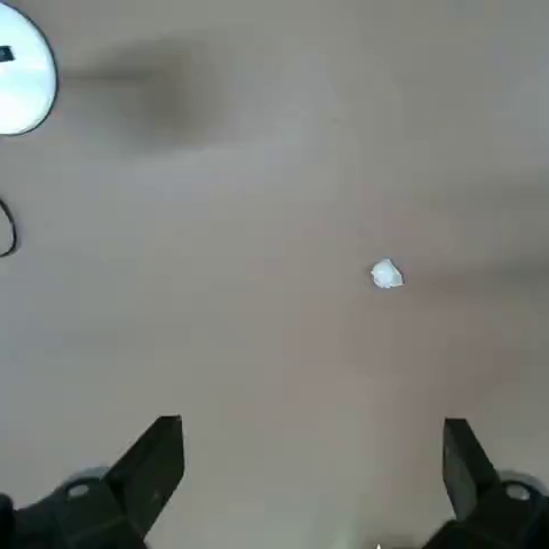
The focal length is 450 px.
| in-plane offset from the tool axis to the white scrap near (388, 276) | right 2.3 inches, up 0.4 inches |
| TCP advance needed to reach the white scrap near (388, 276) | 14.5 inches |
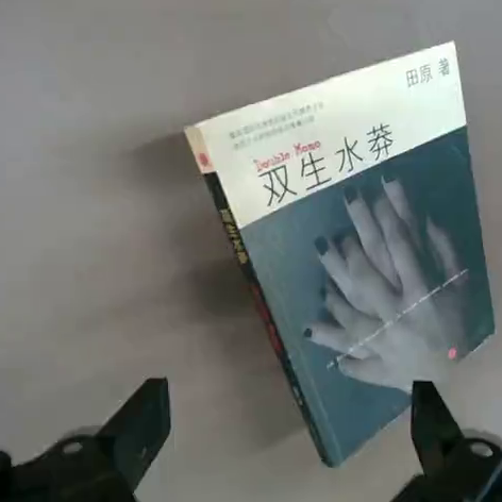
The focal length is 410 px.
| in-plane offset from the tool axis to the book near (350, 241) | right 1.1 inches, up 1.8 inches |
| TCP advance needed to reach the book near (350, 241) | 3.2 inches |
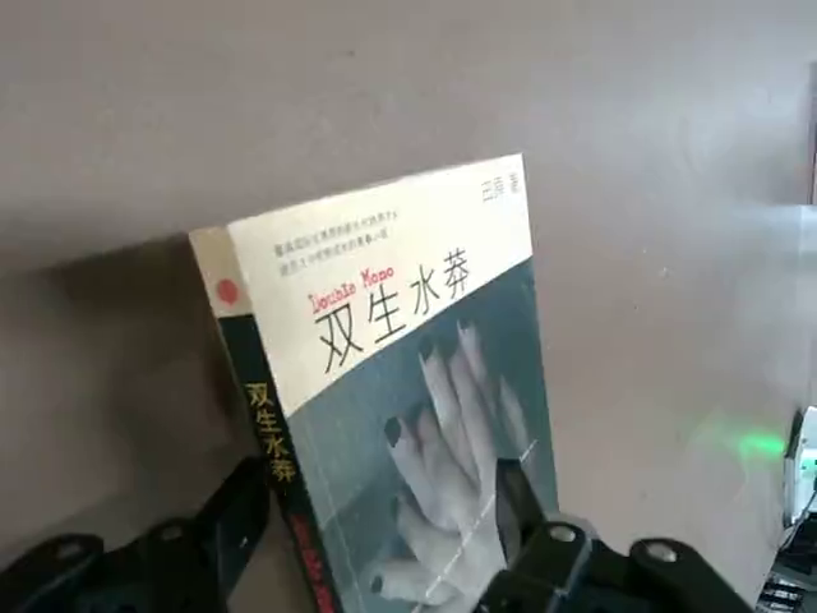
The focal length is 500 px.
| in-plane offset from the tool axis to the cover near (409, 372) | right 0.3 inches, up 1.1 inches |
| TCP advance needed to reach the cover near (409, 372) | 0.7 inches |
